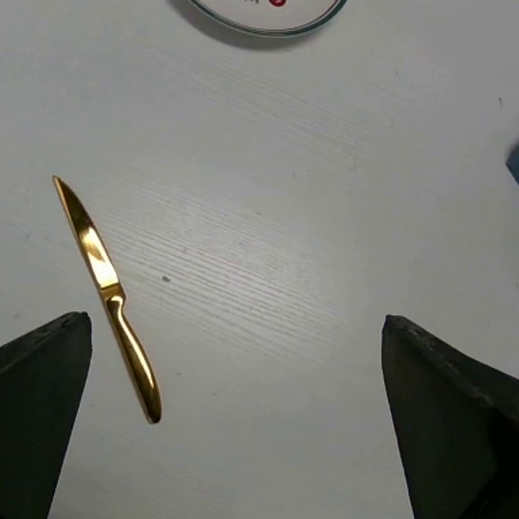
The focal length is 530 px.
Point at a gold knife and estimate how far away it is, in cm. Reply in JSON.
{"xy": [93, 248], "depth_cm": 43.7}
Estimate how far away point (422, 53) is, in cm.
55.2
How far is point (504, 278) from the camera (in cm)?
53.1
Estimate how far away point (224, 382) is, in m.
0.446
